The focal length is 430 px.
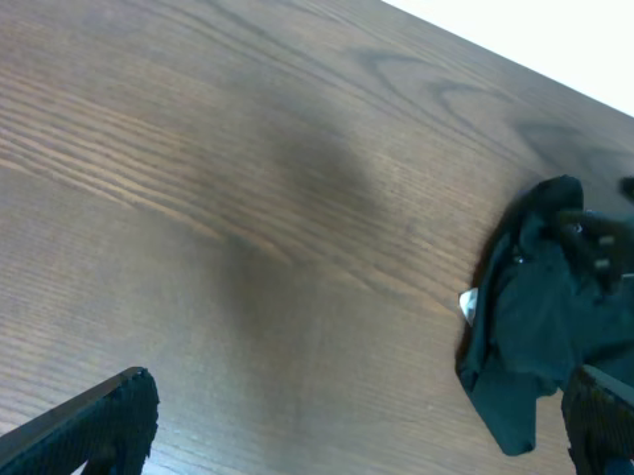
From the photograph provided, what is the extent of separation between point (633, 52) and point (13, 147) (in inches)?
24.98

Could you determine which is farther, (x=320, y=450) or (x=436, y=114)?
(x=436, y=114)

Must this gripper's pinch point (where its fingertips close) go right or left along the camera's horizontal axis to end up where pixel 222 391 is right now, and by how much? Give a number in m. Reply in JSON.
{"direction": "left", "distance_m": 0.077}

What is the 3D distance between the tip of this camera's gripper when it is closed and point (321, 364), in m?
0.264

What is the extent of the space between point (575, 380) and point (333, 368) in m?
0.281

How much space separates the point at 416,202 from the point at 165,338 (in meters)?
0.256

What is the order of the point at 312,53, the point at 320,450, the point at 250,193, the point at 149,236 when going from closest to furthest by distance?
the point at 320,450, the point at 149,236, the point at 250,193, the point at 312,53

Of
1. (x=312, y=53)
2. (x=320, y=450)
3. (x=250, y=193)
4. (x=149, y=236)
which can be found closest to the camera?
(x=320, y=450)

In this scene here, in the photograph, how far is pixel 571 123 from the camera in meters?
0.508

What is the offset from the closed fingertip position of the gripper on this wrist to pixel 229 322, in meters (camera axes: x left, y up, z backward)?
(0.076, -0.033, -0.251)

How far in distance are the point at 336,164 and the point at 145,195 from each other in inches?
6.74

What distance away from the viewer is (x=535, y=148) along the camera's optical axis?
0.481m

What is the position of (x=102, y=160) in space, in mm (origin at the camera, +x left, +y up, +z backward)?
(177, 64, -369)

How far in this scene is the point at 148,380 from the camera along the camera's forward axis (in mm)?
100

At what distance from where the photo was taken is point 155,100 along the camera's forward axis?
39.8 cm

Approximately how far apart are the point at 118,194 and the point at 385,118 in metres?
0.264

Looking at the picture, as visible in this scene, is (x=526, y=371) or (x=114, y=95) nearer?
(x=526, y=371)

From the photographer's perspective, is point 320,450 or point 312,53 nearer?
point 320,450

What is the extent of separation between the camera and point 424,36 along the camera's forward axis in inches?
19.75

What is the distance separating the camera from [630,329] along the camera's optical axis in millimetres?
392

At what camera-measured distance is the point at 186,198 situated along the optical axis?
1.224ft

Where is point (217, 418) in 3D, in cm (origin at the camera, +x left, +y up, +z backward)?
(7.3, -13.4, -32.1)

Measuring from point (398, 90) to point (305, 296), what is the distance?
0.253m

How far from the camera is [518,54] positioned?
1.689 ft

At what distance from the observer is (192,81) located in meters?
0.413

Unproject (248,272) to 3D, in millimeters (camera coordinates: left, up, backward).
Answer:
(56, -29, -362)

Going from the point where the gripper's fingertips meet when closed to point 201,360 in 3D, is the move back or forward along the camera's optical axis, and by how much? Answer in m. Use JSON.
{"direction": "forward", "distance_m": 0.237}
